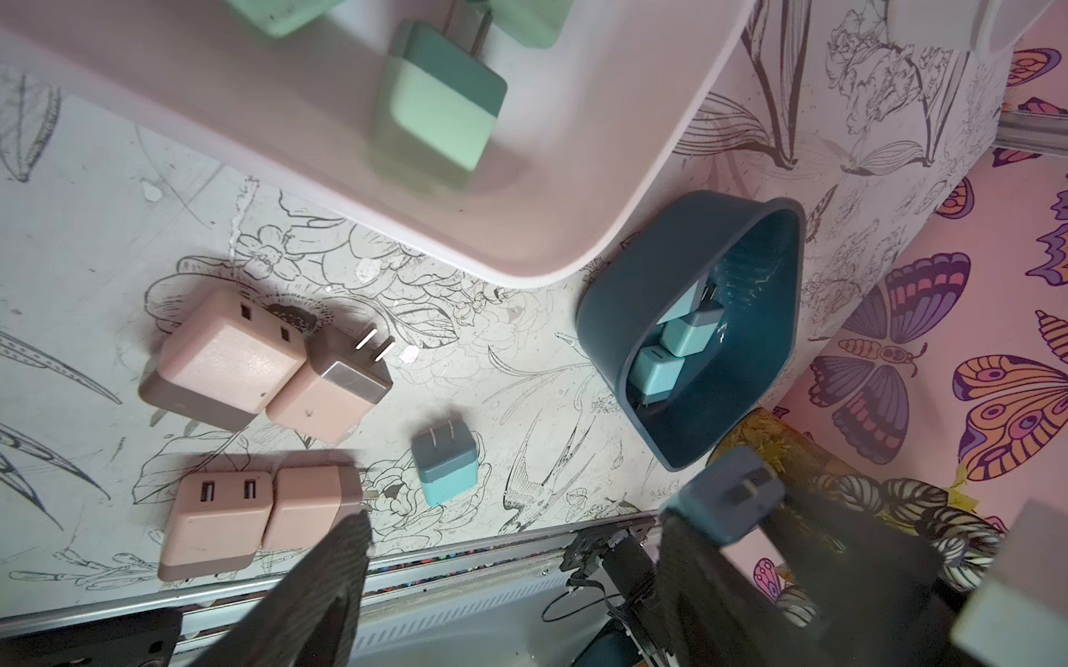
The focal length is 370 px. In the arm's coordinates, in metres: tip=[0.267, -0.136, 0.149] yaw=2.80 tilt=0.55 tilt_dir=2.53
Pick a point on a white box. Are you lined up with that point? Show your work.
White box: at (635, 144)
Where the gripper would land: (378, 290)
Error right in the image ≈ 0.111 m
Error up in the image ≈ 0.063 m
Image right, in the arm's axes = (cos(yaw), sin(yaw)) = (cos(2.80), sin(2.80)) = (-0.942, 0.335)
Image up, in the arm's axes = (-sin(yaw), cos(yaw)) = (-0.335, -0.942)
Move = error right × image right + error up × image up = 0.111 × (-0.942, 0.335) + 0.063 × (-0.335, -0.942) = (-0.126, -0.022) m
New position = tip + move = (0.267, -0.136) + (-0.126, -0.022) = (0.141, -0.158) m
Distance to move = √((-0.126)² + (-0.022)²) = 0.128 m
Lined up (within 0.02 m)? 0.128 ≥ 0.02, so no
